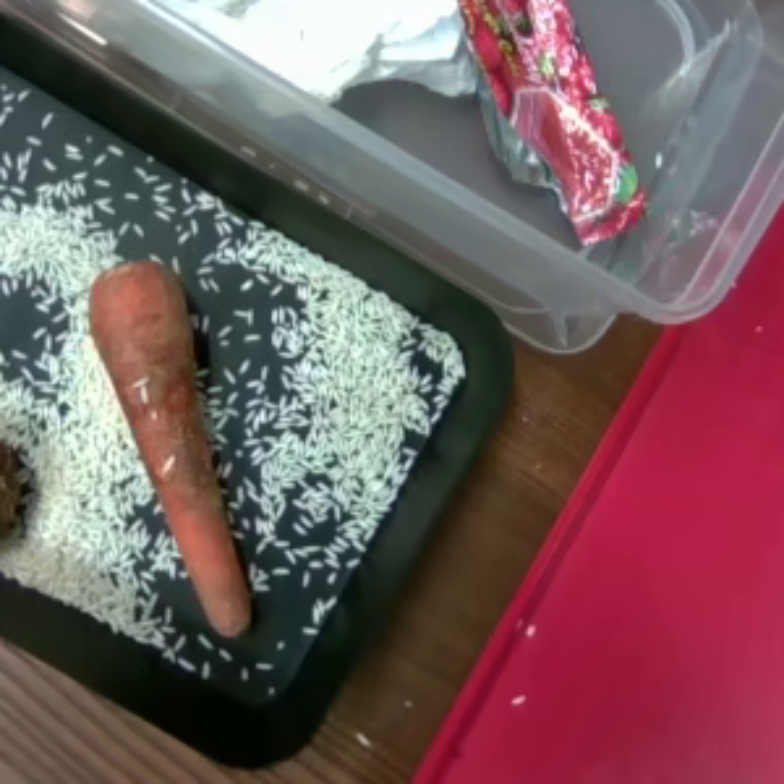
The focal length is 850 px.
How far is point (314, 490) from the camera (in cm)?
34.0
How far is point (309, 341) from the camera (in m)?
0.347
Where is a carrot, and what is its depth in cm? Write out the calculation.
Pixel: (139, 314)
Edges: (127, 264), (202, 606)
Apparent size = √((202 − 127)² + (606 − 264)²) = 350 px
Physical size ≈ 13.1 cm
Distance = focal length × physical size / apparent size = 850 × 13.1 / 350 = 31.8 cm
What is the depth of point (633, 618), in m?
0.351
